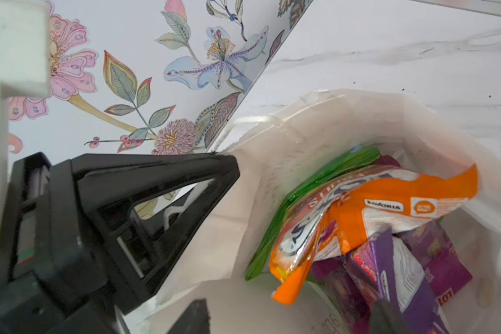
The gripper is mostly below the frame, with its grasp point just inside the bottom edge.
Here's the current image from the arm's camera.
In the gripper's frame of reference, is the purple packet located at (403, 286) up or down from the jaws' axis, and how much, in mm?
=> 80mm down
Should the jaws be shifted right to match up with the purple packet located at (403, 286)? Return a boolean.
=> True
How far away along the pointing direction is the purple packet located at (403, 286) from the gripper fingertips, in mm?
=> About 80mm
